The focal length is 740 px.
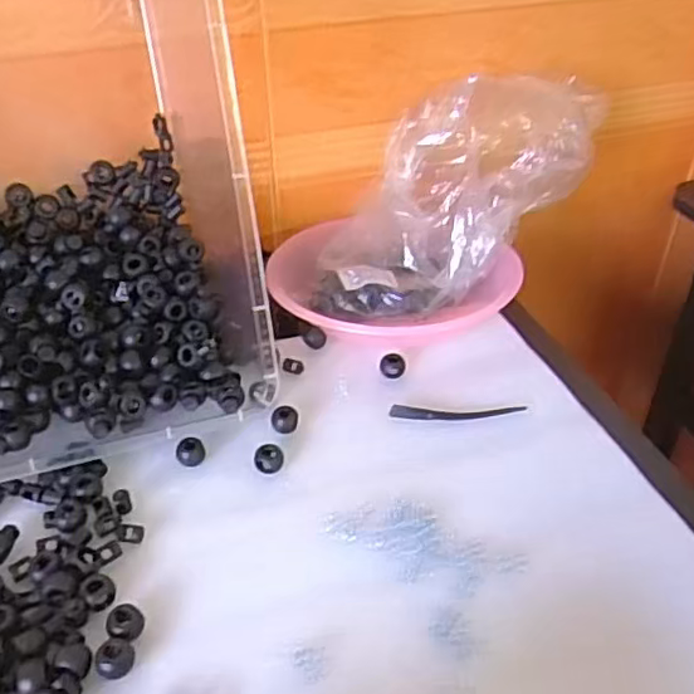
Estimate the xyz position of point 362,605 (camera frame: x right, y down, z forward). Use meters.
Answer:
(0.008, 0.130, 0.370)

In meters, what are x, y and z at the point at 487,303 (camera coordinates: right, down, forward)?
(0.106, -0.033, 0.556)

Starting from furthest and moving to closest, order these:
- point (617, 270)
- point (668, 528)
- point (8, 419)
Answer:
point (617, 270) → point (8, 419) → point (668, 528)

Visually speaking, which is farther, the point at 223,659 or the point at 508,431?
the point at 508,431

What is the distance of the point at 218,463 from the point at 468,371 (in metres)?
0.182

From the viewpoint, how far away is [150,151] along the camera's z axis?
1.711ft

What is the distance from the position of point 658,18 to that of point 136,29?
447mm

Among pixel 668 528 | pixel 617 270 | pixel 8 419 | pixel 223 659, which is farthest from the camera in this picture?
pixel 617 270

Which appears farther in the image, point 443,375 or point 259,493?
point 443,375

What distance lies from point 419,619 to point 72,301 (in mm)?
290

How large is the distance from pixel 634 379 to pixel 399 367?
0.505m

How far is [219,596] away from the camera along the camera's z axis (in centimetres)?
37.8

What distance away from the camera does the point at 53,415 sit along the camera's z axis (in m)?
0.450

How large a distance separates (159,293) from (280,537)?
0.607 feet

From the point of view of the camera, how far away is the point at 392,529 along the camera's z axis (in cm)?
40.7

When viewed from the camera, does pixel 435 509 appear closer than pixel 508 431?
Yes

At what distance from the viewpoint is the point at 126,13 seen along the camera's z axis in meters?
0.498

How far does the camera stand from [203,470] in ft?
1.454

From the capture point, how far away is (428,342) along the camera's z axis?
53.6 cm

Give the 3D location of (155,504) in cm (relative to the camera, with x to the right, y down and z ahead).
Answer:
(-11.0, 9.0, 42.2)

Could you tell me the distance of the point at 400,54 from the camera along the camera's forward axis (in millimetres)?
597

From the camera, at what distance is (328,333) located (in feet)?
1.780

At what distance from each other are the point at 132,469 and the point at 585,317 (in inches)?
23.80
